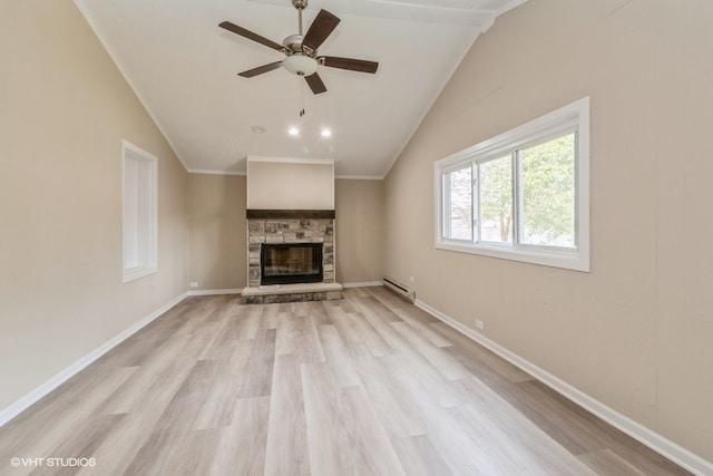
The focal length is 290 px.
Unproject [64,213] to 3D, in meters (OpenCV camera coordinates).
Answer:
(-2.45, -0.21, 2.45)

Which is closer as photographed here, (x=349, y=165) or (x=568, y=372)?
(x=568, y=372)

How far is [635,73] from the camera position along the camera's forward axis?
5.68ft

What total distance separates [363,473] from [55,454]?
66.8 inches

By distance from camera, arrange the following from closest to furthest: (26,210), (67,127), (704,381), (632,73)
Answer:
(704,381), (632,73), (26,210), (67,127)

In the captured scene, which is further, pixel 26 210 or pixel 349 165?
pixel 349 165

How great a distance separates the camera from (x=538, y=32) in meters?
2.38

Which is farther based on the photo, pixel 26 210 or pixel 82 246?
pixel 82 246

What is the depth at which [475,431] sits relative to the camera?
5.84 feet

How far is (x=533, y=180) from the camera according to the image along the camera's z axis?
266 cm

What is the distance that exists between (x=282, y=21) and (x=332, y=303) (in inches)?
150

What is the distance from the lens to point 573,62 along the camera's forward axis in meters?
2.10

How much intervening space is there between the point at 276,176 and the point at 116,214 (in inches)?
102

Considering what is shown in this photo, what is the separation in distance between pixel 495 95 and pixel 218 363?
3678 mm

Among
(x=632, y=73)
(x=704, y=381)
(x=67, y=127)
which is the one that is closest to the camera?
(x=704, y=381)

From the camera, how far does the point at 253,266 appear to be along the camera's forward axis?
17.1ft

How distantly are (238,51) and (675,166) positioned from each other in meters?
3.79

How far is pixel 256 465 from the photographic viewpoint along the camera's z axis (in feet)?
5.02

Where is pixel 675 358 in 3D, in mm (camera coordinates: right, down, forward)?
(1721, 649, 1574)

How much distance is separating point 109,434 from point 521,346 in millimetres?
3072

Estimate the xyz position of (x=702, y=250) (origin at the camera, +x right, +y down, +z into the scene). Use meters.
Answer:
(1.74, 0.06, 1.47)

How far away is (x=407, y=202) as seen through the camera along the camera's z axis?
5.07 meters

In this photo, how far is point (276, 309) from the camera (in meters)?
4.57
